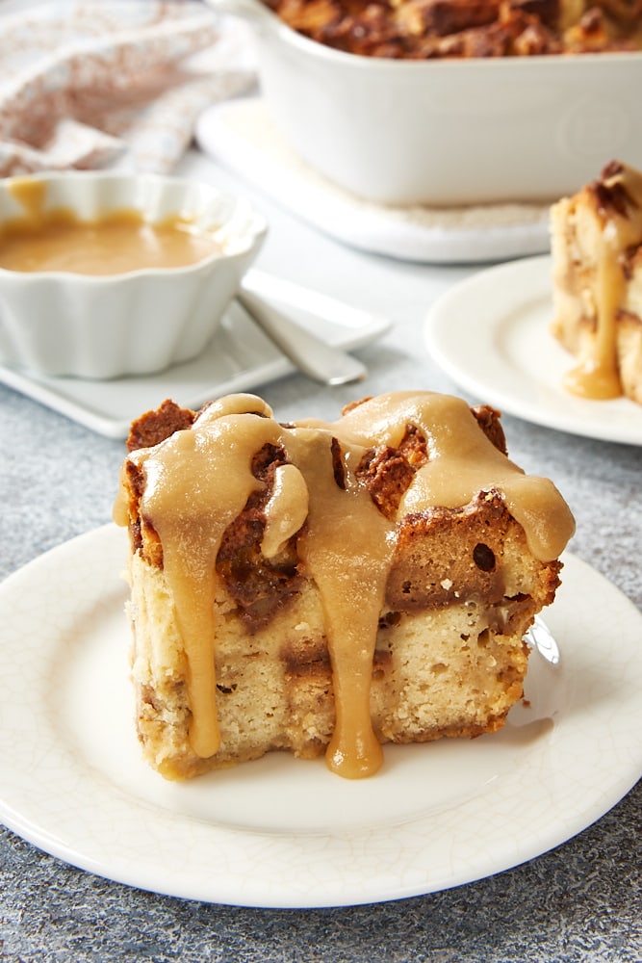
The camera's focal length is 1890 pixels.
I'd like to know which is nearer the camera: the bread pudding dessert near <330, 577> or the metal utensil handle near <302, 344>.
the bread pudding dessert
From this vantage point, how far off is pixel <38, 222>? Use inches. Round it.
23 inches
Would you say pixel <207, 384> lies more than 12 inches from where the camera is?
yes
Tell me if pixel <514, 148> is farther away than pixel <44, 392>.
yes
